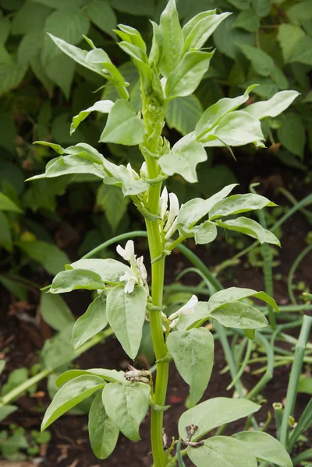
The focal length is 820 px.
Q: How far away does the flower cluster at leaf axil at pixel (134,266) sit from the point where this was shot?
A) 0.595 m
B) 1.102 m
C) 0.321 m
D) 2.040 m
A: A
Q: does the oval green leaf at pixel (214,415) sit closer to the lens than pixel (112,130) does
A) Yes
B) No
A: B
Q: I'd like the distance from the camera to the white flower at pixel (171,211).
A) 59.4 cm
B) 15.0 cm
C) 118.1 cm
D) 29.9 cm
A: A
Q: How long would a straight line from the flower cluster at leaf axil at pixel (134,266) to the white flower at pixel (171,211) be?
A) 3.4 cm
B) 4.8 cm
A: B
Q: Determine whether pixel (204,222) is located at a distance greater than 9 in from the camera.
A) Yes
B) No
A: A
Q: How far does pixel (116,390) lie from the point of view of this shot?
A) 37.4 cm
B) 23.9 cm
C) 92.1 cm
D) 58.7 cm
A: D
